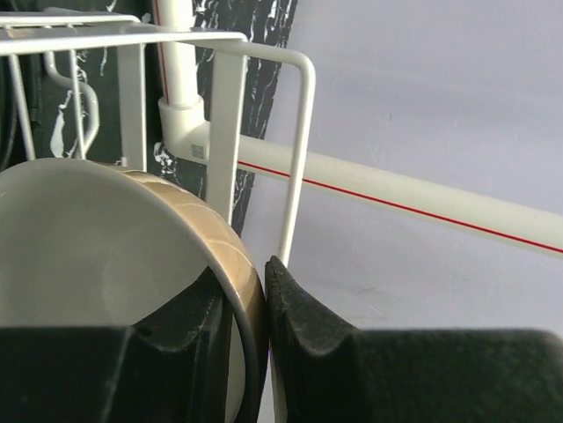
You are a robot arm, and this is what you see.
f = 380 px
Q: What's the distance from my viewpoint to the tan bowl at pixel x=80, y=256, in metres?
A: That's 0.152 m.
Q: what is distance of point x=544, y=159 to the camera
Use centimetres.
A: Looks like 50.4 cm.
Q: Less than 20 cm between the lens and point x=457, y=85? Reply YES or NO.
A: NO.
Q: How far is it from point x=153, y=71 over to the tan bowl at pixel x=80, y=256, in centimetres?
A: The distance is about 16.5 cm.
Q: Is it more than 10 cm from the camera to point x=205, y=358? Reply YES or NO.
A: NO.
